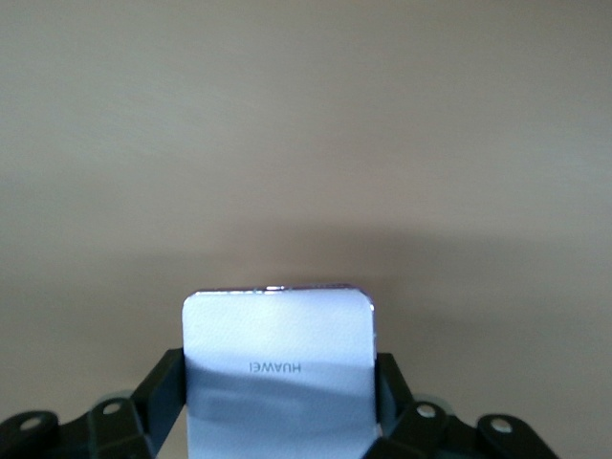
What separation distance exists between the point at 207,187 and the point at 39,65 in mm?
129

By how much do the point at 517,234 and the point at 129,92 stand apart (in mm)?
273

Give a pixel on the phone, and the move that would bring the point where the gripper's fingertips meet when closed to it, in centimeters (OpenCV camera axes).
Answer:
(277,335), offset (-0.1, -2.1, -2.5)

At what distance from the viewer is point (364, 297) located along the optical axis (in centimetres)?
13.7

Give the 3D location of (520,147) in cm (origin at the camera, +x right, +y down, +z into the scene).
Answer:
(13.9, -5.5, 24.1)

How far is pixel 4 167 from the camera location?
24.1 cm

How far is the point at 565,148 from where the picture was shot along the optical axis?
0.791ft

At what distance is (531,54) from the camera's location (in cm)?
23.3

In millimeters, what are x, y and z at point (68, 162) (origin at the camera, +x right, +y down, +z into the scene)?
(-158, -45, 241)

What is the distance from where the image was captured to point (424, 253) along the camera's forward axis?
251 mm

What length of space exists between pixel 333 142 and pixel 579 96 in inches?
6.38

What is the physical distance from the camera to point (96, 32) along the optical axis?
23.0cm

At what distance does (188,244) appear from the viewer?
0.25 m

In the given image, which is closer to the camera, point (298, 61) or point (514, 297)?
point (298, 61)

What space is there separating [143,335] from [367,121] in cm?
21.2

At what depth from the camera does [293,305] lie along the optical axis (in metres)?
0.14

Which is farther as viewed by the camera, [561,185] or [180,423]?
[180,423]
